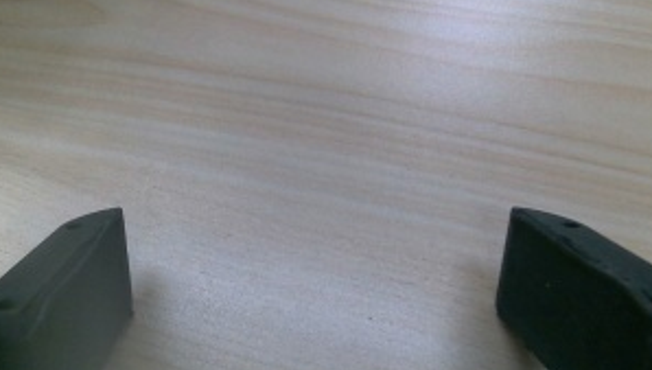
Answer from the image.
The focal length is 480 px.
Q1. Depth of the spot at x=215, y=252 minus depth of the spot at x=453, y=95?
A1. -1.3 inches

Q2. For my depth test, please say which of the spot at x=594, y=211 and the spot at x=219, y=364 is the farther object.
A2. The spot at x=594, y=211

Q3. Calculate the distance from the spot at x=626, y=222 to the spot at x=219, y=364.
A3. 4.1 inches

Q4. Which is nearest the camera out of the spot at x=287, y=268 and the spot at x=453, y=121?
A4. The spot at x=287, y=268

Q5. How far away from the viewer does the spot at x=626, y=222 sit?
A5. 4.9 inches

